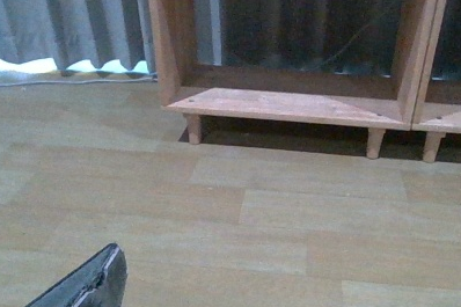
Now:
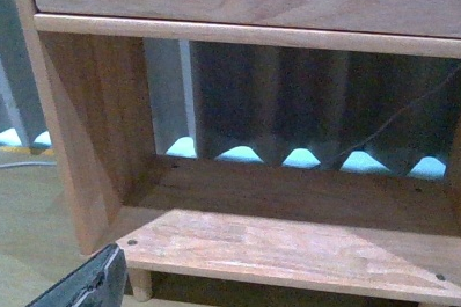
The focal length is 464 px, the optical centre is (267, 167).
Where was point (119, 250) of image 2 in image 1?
on the gripper
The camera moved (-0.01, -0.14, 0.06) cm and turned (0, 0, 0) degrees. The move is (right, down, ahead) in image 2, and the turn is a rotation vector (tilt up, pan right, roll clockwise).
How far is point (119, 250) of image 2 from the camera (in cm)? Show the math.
Same point in image 1: it moves with the camera, so can't triangulate
Estimated depth: about 9.8 cm
